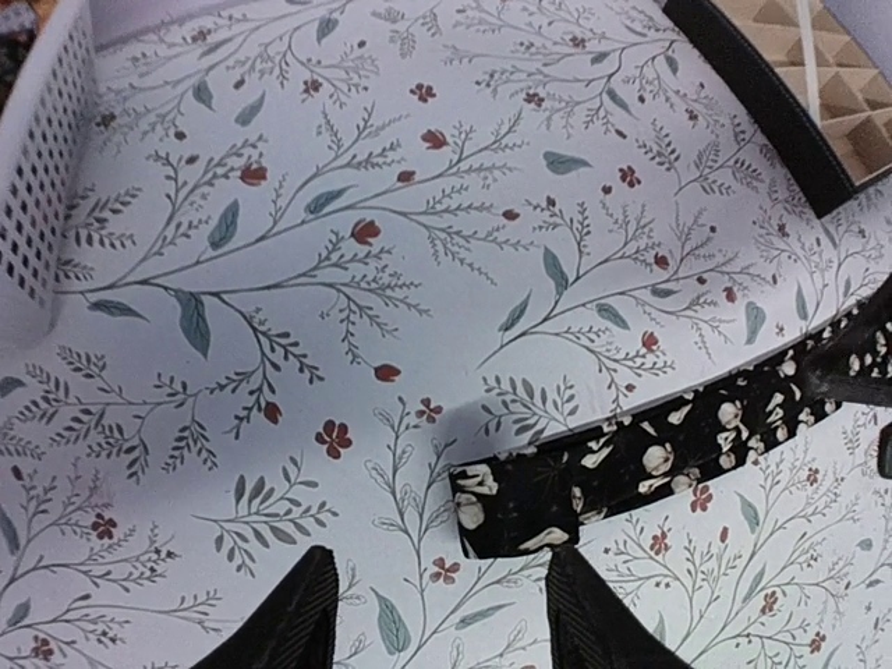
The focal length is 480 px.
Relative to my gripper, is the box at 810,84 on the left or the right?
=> right
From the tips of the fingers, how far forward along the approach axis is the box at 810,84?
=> 26.1 centimetres
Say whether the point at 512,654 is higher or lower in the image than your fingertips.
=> lower
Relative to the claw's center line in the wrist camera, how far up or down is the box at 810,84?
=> 14.8 centimetres up
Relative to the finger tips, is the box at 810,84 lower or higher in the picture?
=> higher
